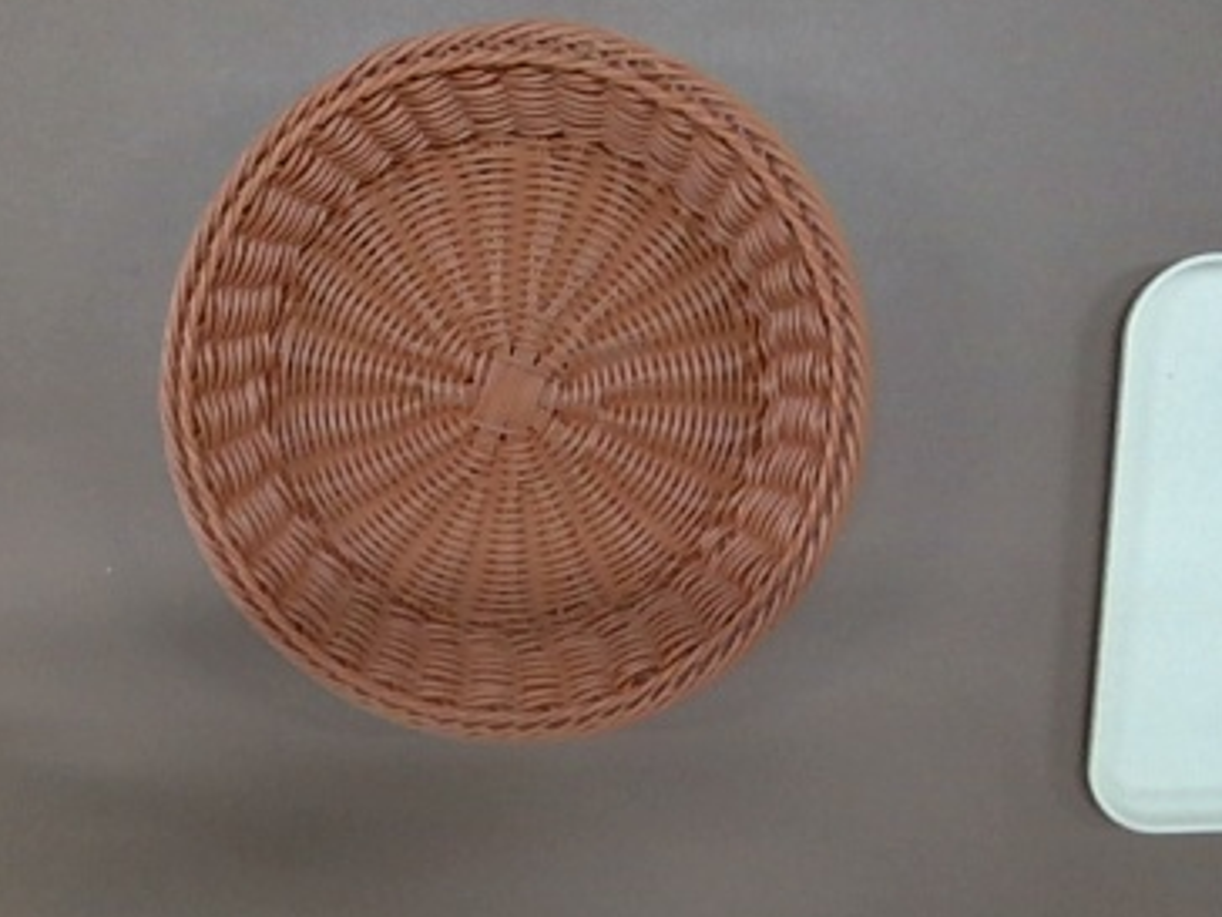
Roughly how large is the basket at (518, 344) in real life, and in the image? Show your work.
Actual size ≈ 29.0 cm
Edges: (515, 25), (515, 737)
Apparent size = 737 - 25 = 712 px
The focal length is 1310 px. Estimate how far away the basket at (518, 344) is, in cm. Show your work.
Depth = focal length × actual size / apparent size = 1310 × 29.0 / 712 = 53.4 cm
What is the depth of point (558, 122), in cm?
53.9
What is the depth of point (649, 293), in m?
0.565
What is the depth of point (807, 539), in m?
0.545
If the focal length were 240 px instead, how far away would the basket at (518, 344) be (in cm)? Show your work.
Depth = focal length × actual size / apparent size = 240 × 29.0 / 712 = 9.8 cm
